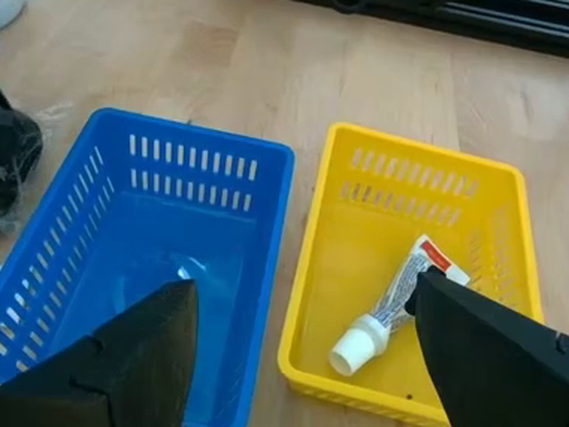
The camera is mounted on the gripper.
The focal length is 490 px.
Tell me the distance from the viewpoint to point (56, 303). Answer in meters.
It's about 0.232m away.

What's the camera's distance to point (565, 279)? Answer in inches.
Close to 12.2in.

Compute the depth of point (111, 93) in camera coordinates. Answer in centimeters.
Maybe 34.7cm.

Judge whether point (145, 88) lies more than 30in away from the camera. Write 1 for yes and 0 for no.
0

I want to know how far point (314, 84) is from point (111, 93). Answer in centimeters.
15.7cm

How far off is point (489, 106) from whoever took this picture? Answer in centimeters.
Point (489, 106) sits about 40.3cm away.

